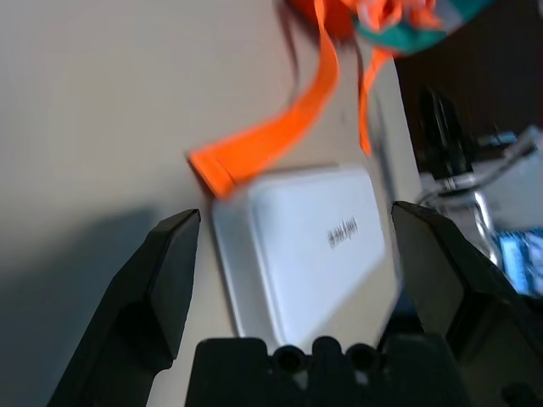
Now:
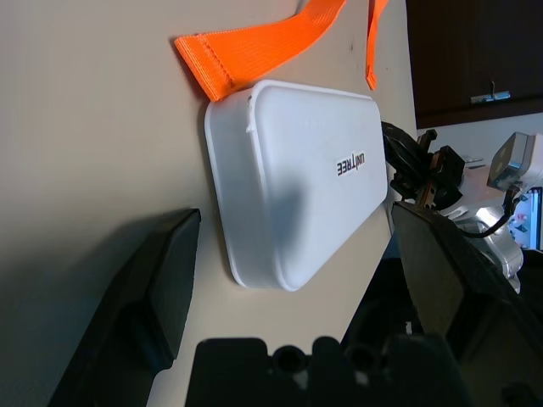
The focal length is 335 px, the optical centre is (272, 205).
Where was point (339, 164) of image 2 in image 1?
[330, 233]
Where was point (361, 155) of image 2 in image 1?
[353, 221]
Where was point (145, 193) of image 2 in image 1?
hidden
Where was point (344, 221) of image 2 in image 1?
[339, 283]
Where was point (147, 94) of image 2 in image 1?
[169, 201]
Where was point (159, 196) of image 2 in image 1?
hidden
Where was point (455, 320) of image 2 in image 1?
on the gripper
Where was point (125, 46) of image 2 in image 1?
[154, 170]
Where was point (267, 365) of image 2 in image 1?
on the gripper
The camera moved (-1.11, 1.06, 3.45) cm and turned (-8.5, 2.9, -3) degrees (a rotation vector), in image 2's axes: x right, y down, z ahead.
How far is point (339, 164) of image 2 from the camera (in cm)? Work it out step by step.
Match in image 1: (330, 233)
Lens distortion: small
With the camera's turn undone = (330, 233) rotated by (8.5, -2.9, 3) degrees = (312, 186)
Disparity in x = 312 - 339 = -27 px
Pixels from centre = 312 - 272 = 40 px
Depth = (focal length * move right - pixels from centre * move ahead) / disparity = (335 * (-1.11) - 40 * 3.45) / (-27) = (-371.85 - 138) / (-27) = -509.85 / (-27) = 18.9 cm
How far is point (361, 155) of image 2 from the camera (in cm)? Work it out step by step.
Match in image 1: (353, 221)
Lens distortion: small
With the camera's turn undone = (353, 221) rotated by (8.5, -2.9, 3) degrees = (336, 175)
Disparity in x = 336 - 361 = -25 px
Pixels from centre = 336 - 272 = 64 px
Depth = (focal length * move right - pixels from centre * move ahead) / disparity = (335 * (-1.11) - 64 * 3.45) / (-25) = (-371.85 - 220.8) / (-25) = -592.65 / (-25) = 23.7 cm
